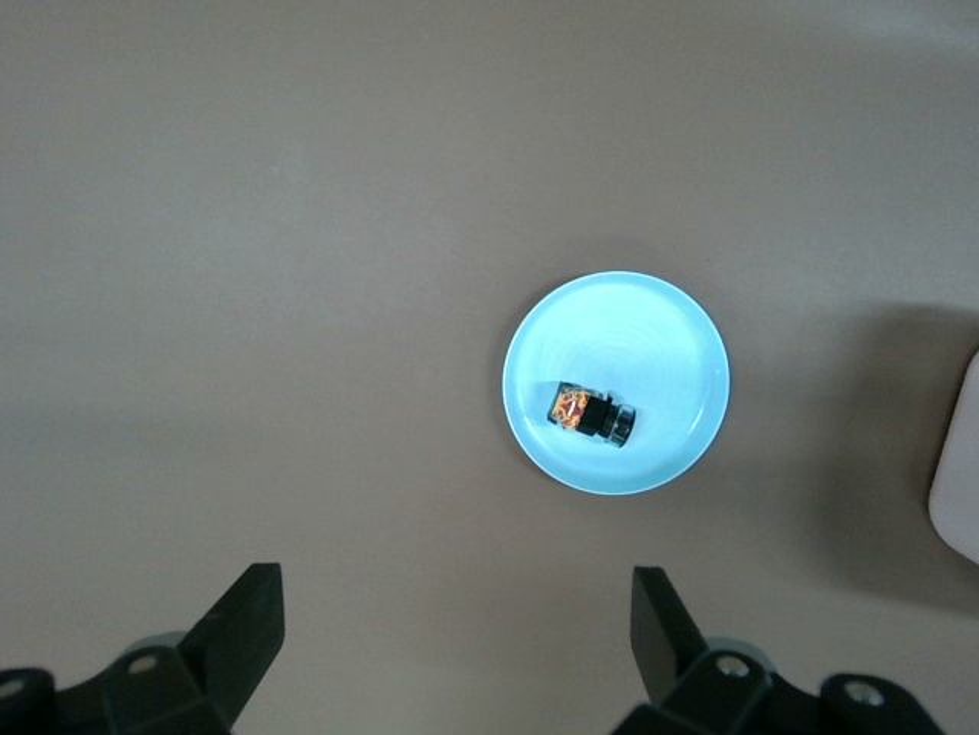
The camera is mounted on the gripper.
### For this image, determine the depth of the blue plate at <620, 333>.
49.7cm, roughly.

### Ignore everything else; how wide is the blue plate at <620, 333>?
Something like 18.5cm.

